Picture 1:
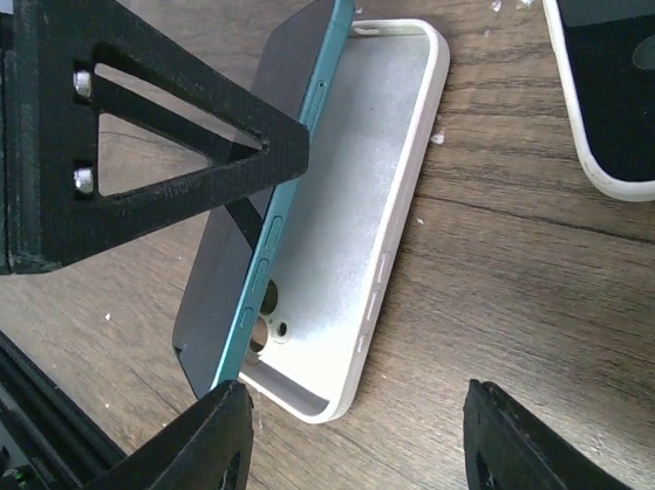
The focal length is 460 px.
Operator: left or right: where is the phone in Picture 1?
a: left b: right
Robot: a: left
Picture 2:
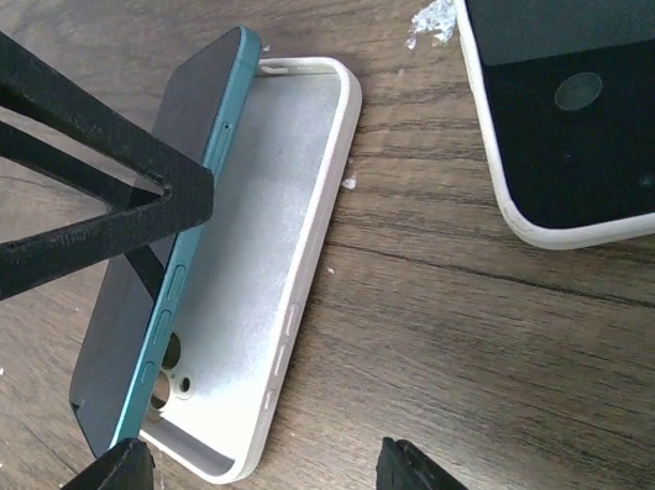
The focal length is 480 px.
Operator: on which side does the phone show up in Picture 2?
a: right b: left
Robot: b: left
